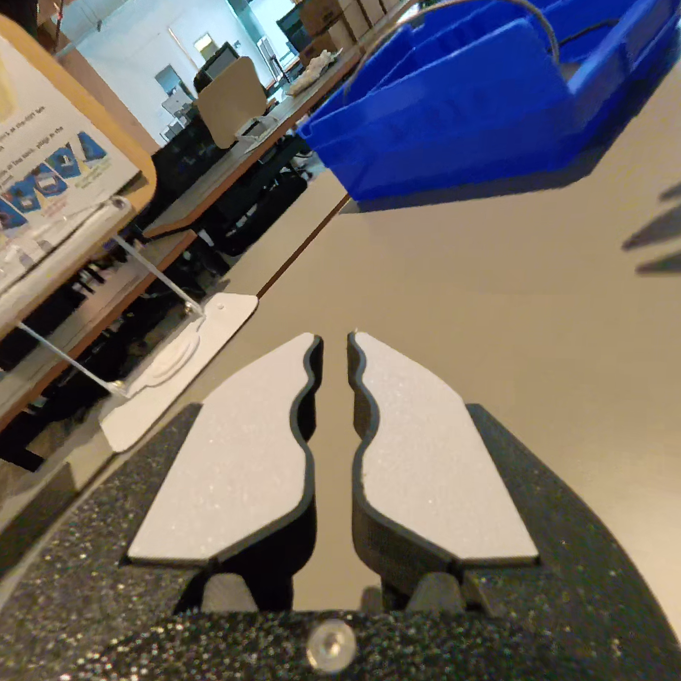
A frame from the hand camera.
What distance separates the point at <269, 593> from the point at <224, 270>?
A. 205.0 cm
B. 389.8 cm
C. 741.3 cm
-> A
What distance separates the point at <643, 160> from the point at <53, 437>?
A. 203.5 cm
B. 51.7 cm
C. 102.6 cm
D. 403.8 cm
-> D
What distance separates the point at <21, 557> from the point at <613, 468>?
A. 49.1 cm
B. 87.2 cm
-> A
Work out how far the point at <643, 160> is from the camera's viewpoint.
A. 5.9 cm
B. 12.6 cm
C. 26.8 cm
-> C
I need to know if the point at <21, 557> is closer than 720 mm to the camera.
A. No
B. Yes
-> B
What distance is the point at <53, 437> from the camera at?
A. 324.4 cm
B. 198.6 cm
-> A
